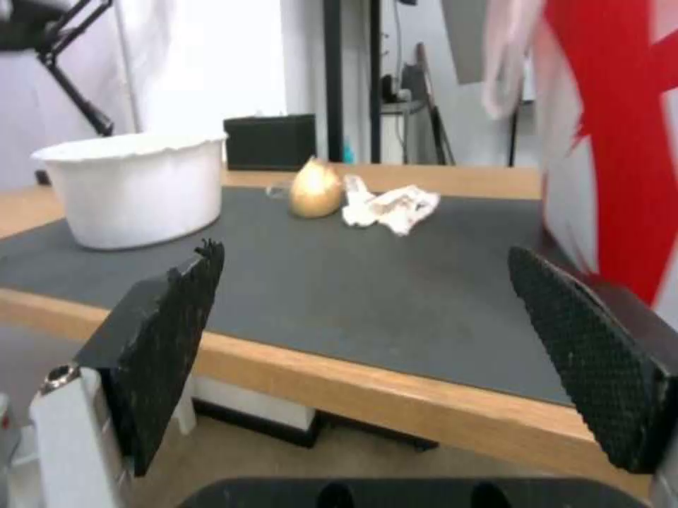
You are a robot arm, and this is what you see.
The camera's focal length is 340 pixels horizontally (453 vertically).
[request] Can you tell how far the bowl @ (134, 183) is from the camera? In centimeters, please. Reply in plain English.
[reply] Maybe 40.0 cm.
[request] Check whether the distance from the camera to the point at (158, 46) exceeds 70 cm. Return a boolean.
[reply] true
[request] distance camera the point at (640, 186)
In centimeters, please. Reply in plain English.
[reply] About 20.1 cm.
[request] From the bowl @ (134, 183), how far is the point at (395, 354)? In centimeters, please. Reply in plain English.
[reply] They're about 34.2 cm apart.
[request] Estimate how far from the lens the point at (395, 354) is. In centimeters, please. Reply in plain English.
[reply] The depth is 24.3 cm.
